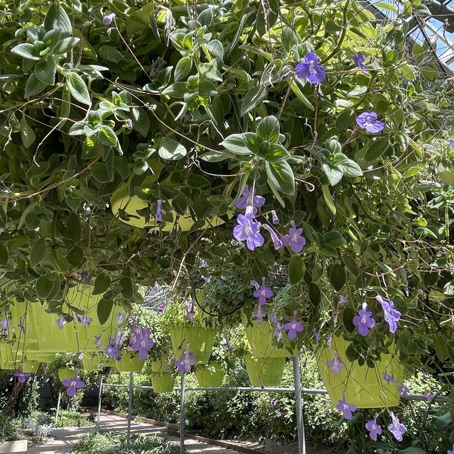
Input: How far does the purple flower seen at 248,231 lie from the point of view of this shot? Report lengths in millimeters.
Output: 623 mm
Input: Please report the distance between the lens and the green leaf seen at 281,176. Report lengths in millimeters.
Output: 620 mm
Input: What's the as-the-crow-flies distance from the spot at 173,188 to the purple flower seen at 248,231? Report lengths in millimeters.
Output: 151 mm
Input: How far off is the spot at 173,188 from whoever took this picture? Report lengths in millimeters.
Output: 749 mm
Input: How far is the spot at 297,218 from where the picture was taken? Report lengths in millimeters.
Output: 755 mm
Input: Depth reading at the spot at 326,13? Report lengths in millimeters.
Output: 773 mm
Input: What depth would a depth sensor at the camera report for the spot at 230,8? Report lengths in millimeters.
Output: 743 mm
